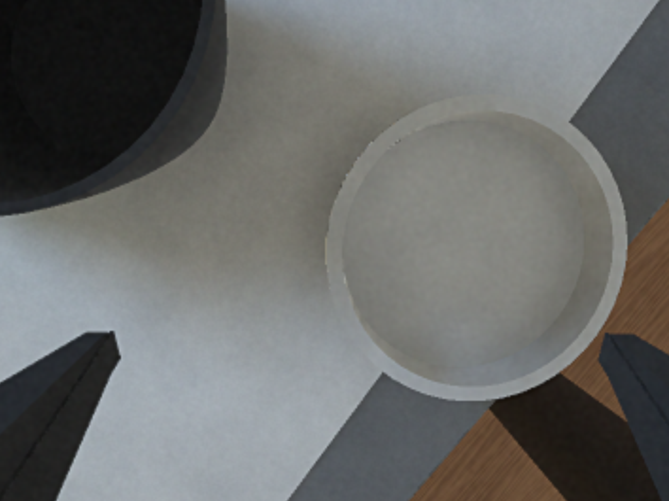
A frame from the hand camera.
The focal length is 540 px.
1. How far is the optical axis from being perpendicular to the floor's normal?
roughly 81°
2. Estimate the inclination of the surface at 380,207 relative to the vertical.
roughly 90°
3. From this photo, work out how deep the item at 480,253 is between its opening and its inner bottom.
roughly 1.4cm
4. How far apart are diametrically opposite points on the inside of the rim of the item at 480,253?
roughly 8.2cm
